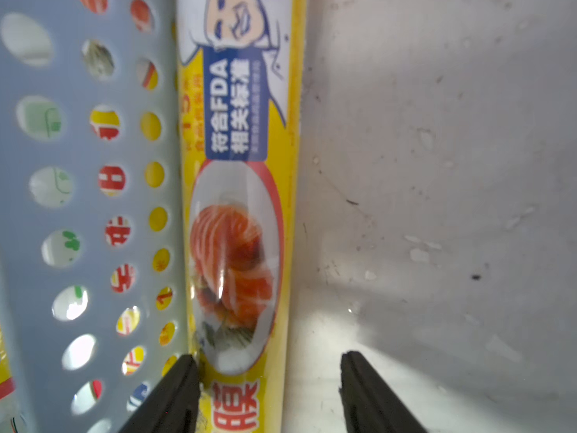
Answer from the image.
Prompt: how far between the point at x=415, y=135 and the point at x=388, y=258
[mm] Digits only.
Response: 40

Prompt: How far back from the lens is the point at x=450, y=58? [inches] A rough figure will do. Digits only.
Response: 3

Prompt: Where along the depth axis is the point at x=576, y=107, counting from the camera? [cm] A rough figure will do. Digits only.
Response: 7

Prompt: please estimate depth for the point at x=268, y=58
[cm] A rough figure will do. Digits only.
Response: 7

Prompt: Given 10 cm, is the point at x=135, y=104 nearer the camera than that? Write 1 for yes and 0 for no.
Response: 1

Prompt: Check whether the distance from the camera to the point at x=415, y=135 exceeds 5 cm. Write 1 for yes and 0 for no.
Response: 1

